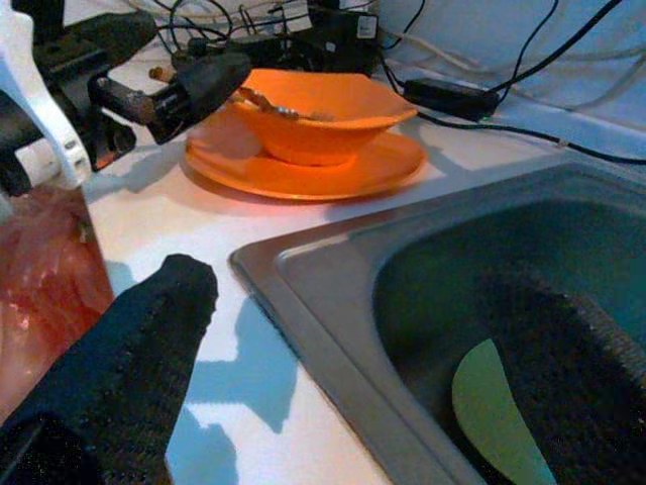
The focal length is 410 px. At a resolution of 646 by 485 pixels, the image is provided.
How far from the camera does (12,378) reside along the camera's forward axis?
0.391 m

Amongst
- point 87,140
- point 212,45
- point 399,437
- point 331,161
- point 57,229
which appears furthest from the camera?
point 212,45

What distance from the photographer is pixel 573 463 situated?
70mm

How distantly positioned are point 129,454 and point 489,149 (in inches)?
19.28

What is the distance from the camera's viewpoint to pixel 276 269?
24.8 cm

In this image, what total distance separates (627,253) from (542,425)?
15.42 inches

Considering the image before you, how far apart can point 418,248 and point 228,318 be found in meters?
0.154

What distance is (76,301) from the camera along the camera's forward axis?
0.406m

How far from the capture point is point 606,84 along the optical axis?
0.459 m

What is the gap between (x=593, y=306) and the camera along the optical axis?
0.072m

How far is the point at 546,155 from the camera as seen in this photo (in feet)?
1.537

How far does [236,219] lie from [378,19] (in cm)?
56.1

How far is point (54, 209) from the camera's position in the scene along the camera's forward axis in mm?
434

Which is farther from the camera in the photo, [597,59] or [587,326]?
[597,59]

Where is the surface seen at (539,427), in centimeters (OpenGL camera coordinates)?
(4.2, -3.7, -7.9)

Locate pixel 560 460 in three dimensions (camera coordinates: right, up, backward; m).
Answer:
(0.043, -0.041, -0.074)

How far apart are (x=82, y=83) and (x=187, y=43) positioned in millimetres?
548

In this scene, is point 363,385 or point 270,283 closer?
point 363,385

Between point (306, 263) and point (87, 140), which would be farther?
point (306, 263)

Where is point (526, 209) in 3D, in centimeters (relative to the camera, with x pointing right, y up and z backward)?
(18.7, 2.6, -37.2)

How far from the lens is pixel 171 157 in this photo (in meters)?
0.387

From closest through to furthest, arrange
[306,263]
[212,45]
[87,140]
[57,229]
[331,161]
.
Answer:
[87,140] → [306,263] → [331,161] → [57,229] → [212,45]

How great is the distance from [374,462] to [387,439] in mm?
11
